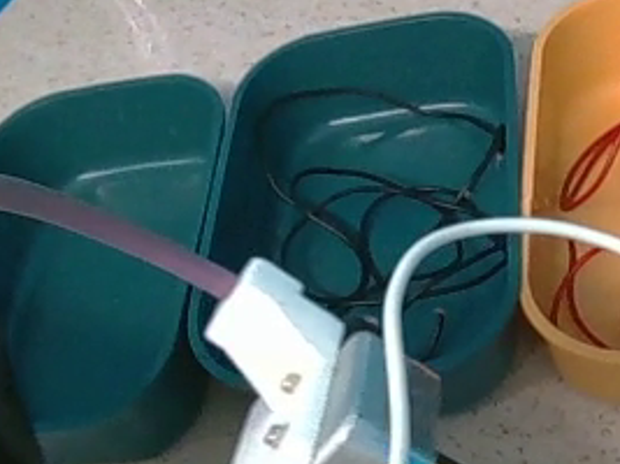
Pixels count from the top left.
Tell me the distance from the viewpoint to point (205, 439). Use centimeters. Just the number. 48.1
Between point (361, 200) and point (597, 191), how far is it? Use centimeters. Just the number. 13.9
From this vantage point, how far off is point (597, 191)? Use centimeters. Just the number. 50.3
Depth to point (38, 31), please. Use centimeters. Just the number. 78.5
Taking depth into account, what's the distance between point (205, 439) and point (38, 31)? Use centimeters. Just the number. 44.0
